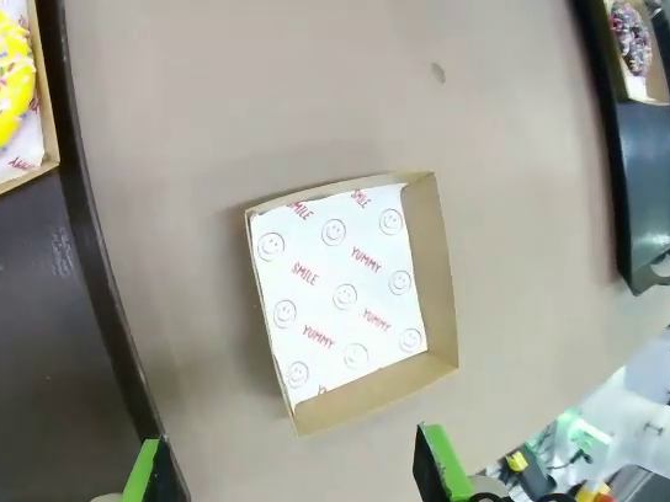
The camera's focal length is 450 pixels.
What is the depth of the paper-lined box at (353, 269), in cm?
29.9
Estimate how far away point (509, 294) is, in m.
0.358
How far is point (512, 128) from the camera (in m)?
0.333
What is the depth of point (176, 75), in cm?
23.1
